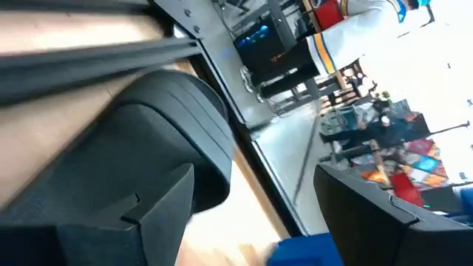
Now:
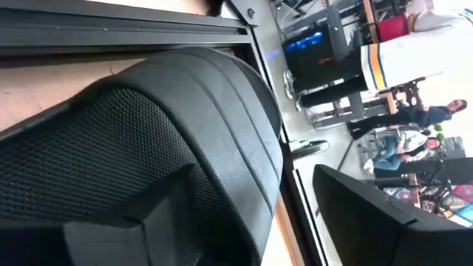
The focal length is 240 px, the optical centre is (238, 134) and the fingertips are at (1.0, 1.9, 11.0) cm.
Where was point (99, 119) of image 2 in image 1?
[121, 128]
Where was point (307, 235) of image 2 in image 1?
[280, 204]
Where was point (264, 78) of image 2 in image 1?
[218, 80]
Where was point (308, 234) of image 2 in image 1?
[281, 203]
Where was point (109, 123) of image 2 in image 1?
[129, 130]
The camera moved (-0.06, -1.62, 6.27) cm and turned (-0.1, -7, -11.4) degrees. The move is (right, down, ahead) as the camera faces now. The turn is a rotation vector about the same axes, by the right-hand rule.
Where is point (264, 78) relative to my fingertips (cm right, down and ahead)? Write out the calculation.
Match in image 1: (218, 80)
Lens distortion: small
With the camera's turn undone = (218, 80) rotated by (0.1, 7, 11.4) degrees = (258, 80)
Disparity in x = 258 - 264 = -6 px, too small to triangulate
Depth ≈ 21.4 cm
Right of the camera = (x - centre x) · depth / focal length = (264 - 238) · 21.4 / 240 = 2.3 cm
Down from the camera = (y - centre y) · depth / focal length = (78 - 134) · 21.4 / 240 = -5.0 cm
Offset = (right, down, depth) - fingertips = (2.3, -5.0, 21.4) - (1.0, 1.9, 11.0) = (1.3, -6.9, 10.4) cm
Between the fingers? no
